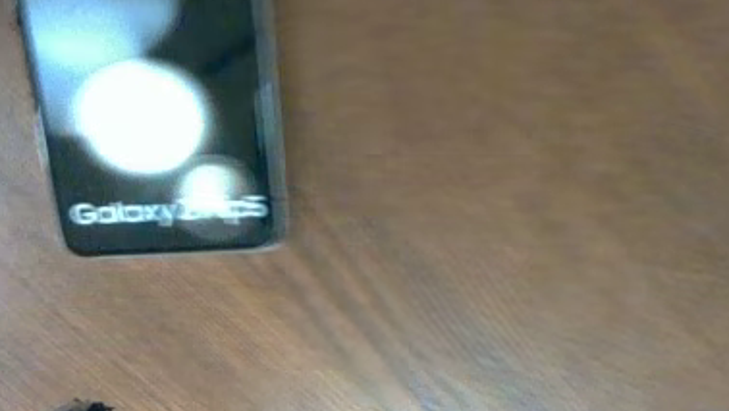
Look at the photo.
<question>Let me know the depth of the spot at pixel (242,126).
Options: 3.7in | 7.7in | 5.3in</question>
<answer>7.7in</answer>
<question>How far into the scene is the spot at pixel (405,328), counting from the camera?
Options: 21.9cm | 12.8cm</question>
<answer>21.9cm</answer>
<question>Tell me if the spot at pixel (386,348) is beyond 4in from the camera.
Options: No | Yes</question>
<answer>Yes</answer>
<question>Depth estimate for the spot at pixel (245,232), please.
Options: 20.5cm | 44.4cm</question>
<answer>20.5cm</answer>
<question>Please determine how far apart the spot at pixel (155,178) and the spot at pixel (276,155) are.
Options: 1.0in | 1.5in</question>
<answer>1.5in</answer>
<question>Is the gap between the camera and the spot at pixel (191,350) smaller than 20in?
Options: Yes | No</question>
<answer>Yes</answer>
